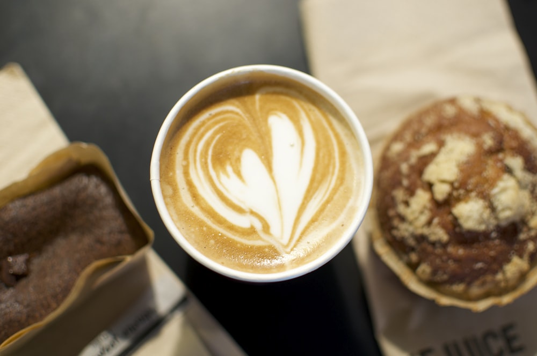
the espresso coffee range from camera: 0.24 meters
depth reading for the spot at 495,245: 0.27 meters
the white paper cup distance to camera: 0.24 meters
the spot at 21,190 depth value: 0.27 meters
